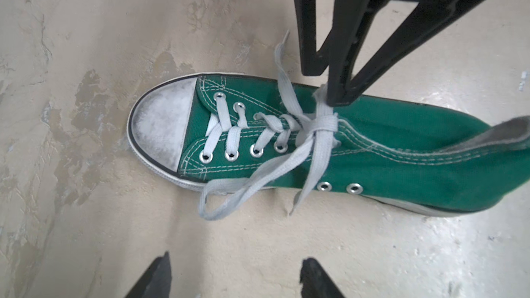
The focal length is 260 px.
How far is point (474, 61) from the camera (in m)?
0.197
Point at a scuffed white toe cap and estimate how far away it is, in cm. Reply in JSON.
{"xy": [159, 114], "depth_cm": 19.2}
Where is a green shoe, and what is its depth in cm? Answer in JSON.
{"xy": [238, 134], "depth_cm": 17.5}
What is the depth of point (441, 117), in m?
0.158
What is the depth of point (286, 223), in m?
0.194
